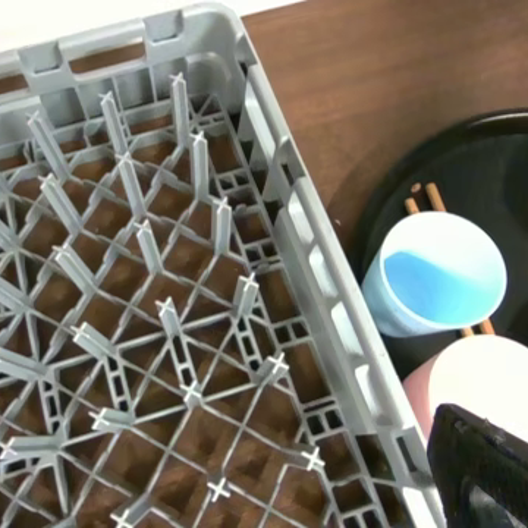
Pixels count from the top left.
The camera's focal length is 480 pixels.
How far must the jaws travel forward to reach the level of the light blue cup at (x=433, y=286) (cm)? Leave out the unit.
23.4
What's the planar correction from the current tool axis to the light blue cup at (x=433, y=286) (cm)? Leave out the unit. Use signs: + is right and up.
16.9, -9.4
